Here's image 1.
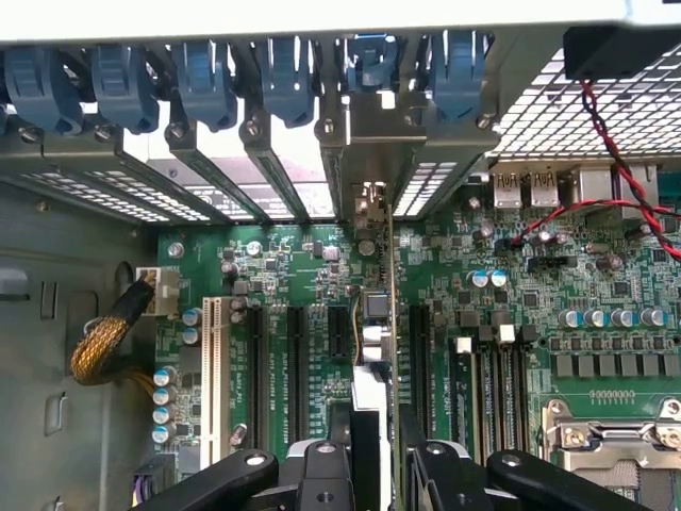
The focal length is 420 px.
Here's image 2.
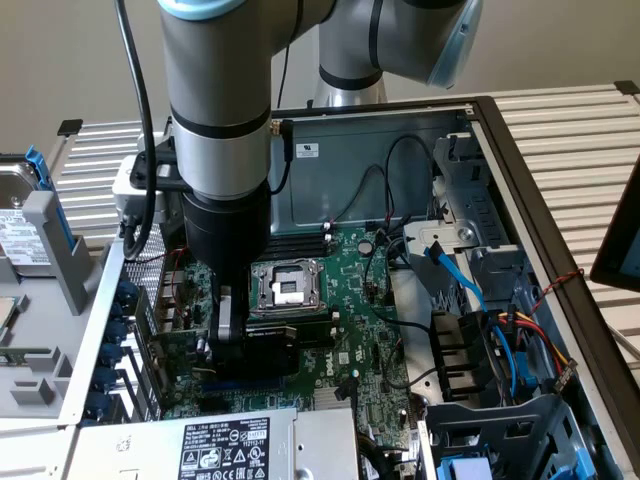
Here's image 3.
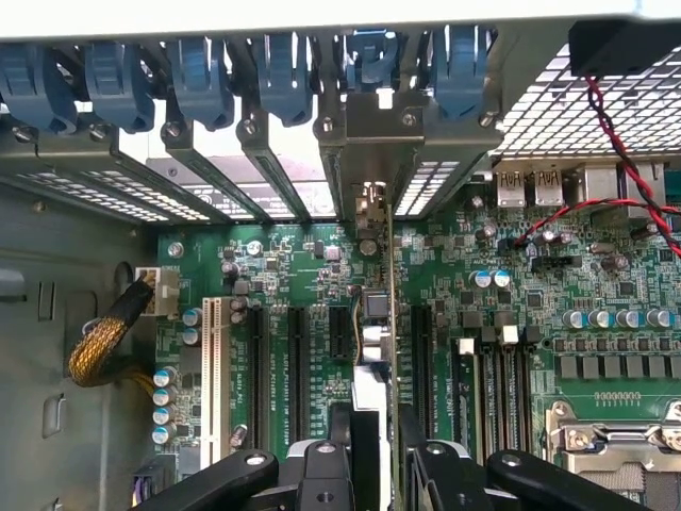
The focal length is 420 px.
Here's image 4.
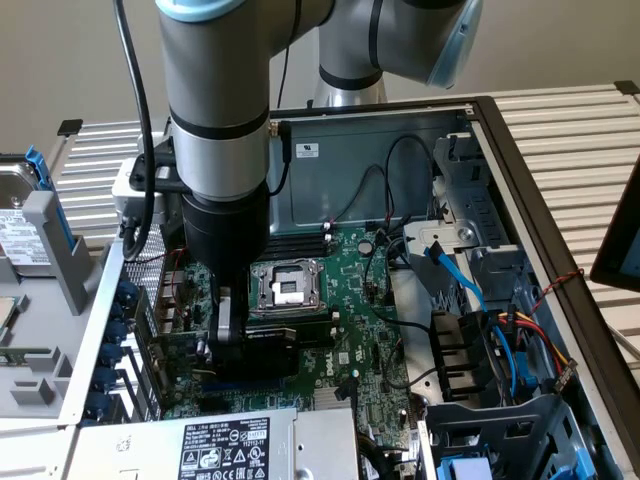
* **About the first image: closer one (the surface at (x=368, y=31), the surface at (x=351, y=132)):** the surface at (x=368, y=31)
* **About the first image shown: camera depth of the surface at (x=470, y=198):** 0.21 m
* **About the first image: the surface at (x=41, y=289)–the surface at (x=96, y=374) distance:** 0.04 m
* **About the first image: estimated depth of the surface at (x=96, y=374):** 0.16 m
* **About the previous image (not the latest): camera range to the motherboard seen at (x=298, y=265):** 0.22 m
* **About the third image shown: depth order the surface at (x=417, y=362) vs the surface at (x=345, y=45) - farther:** the surface at (x=417, y=362)
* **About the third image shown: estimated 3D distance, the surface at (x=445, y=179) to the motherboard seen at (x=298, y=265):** 0.10 m
